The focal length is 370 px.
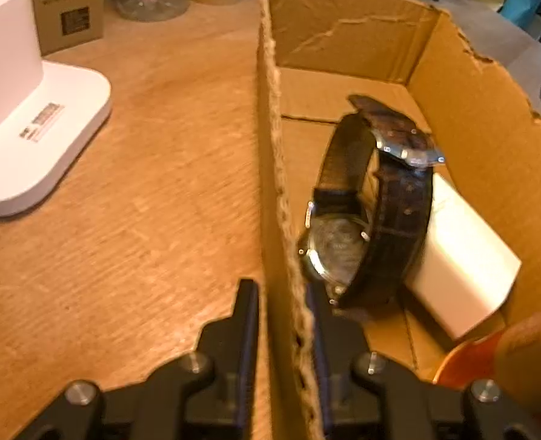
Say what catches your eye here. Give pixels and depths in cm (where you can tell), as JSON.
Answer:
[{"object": "open cardboard box", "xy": [280, 148]}, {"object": "black-strap watch", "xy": [377, 202], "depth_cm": 10.6}, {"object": "white block", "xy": [462, 269], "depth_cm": 11.9}]

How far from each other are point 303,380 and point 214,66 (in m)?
0.208

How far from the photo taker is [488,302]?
112mm

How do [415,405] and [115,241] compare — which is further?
[115,241]

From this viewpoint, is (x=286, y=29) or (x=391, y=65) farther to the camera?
(x=391, y=65)

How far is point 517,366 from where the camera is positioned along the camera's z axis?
0.078 meters

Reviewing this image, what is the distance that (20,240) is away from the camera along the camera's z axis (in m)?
0.129

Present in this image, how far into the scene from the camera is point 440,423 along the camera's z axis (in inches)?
2.62

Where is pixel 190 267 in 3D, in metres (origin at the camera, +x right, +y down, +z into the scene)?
(-0.031, 0.019, 0.142)

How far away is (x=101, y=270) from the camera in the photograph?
132 millimetres

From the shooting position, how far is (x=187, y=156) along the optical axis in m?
0.176

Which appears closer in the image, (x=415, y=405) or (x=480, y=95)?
(x=415, y=405)

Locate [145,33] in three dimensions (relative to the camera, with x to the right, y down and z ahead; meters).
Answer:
(-0.094, -0.138, 0.242)

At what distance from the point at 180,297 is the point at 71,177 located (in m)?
0.078

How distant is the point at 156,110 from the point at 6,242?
4.22 inches

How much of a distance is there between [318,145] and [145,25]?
17.8 cm

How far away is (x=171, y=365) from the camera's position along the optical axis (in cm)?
7.8

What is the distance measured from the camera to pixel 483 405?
0.063 meters
